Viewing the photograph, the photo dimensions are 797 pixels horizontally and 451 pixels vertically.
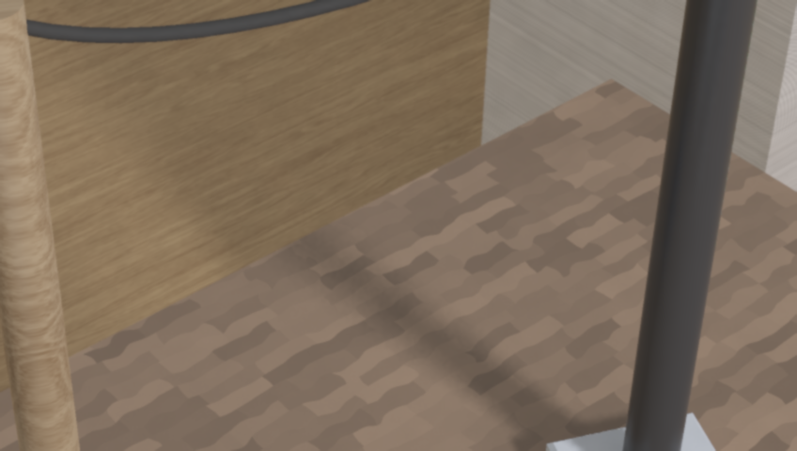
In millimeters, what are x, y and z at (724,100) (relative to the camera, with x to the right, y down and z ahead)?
(110, -43, 620)

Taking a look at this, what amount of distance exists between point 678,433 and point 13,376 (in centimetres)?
26.7

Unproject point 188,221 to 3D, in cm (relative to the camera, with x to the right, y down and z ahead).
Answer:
(-27.3, -0.5, 237.3)

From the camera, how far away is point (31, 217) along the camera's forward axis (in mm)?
566

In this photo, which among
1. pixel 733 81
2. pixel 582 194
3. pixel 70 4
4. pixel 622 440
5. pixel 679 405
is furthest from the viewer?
pixel 70 4

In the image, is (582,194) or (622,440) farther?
(582,194)

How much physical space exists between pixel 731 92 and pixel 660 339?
11.4 centimetres

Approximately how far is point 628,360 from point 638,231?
0.306 ft

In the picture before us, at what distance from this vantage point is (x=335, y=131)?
8.314 feet

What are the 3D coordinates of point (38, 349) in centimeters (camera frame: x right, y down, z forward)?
(-11.8, 4.0, 59.8)

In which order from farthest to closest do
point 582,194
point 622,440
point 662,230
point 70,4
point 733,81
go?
point 70,4
point 582,194
point 622,440
point 662,230
point 733,81

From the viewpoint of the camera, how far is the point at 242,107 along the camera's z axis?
257.3cm

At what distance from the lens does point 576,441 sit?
0.764 metres

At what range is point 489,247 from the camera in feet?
2.903

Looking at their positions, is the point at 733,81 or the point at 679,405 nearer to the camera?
the point at 733,81

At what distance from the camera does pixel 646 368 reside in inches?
27.68

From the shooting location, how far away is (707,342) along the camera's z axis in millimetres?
836

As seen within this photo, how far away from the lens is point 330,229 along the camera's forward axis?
2.929 feet

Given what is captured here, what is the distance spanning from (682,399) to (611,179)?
23.6cm

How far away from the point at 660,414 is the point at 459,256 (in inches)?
7.49

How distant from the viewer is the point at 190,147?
249.6 centimetres

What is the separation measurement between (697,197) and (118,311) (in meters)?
1.654

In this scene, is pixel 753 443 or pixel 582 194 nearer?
pixel 753 443
